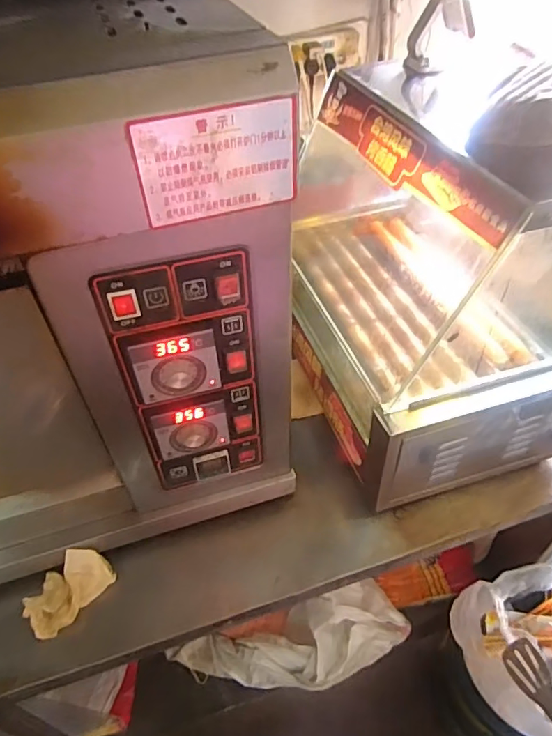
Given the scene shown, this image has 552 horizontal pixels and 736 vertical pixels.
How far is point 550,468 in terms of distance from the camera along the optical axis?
85.2cm

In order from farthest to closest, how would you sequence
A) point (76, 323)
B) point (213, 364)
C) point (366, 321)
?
1. point (366, 321)
2. point (213, 364)
3. point (76, 323)

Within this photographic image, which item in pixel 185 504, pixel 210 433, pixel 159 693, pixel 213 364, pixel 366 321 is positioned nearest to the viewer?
pixel 213 364

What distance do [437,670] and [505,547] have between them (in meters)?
0.33

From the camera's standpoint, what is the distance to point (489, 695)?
88.0 centimetres

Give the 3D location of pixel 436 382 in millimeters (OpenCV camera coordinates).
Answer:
(233, 23, 740)

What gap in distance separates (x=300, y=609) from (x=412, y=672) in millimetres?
317

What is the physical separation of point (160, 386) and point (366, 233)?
24.92 inches

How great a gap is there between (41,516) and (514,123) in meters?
0.78

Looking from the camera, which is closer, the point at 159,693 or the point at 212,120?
the point at 212,120

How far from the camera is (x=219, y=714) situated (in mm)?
1164

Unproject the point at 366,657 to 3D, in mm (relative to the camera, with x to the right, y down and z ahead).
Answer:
(192, 612, 1045)

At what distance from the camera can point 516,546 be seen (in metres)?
1.18

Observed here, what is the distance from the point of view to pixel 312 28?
1200 millimetres

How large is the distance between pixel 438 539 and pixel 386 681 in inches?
25.64

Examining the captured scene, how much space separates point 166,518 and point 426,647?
80.9cm

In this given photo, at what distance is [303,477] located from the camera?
0.91 metres

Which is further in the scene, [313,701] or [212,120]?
[313,701]

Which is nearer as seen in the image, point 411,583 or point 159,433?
point 159,433

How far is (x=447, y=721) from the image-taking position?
1.11m

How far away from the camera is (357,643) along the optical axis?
1065 millimetres

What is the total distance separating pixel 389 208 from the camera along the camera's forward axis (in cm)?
105.8

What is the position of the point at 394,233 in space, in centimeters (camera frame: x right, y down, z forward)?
(23.3, -26.3, 101.5)
